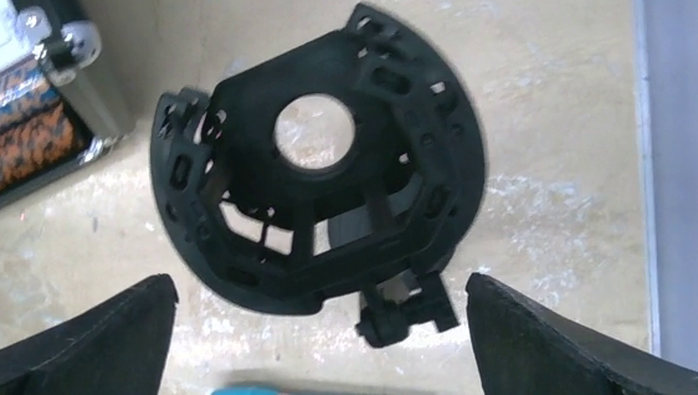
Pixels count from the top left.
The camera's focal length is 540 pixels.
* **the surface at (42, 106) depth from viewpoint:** 442 millimetres
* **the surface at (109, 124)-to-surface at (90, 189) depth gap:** 103 millimetres
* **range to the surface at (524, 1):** 445 millimetres
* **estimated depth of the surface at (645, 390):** 70 millimetres
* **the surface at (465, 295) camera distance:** 465 millimetres
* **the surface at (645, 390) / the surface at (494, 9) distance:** 424 millimetres
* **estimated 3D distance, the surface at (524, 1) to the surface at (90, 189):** 410 millimetres
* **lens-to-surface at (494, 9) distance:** 447 millimetres
